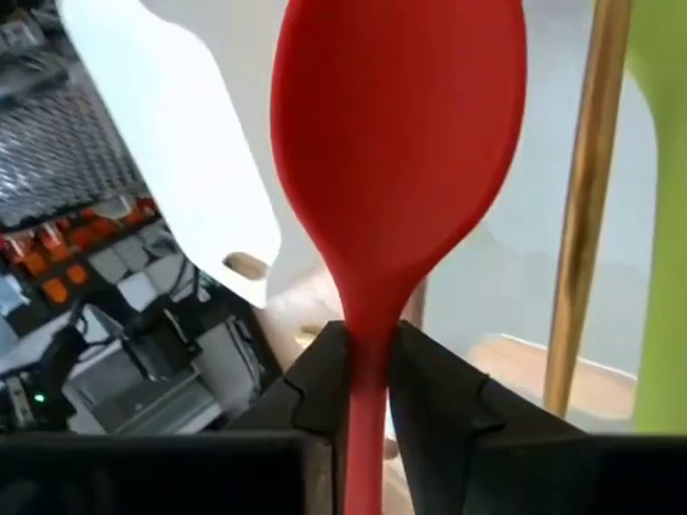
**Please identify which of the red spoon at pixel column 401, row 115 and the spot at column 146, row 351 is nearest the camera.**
The red spoon at pixel column 401, row 115

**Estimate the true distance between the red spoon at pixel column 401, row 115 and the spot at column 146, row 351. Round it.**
53 centimetres

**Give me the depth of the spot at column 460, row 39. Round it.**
9 centimetres

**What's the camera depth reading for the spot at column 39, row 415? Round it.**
41 centimetres

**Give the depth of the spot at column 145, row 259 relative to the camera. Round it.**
258 centimetres

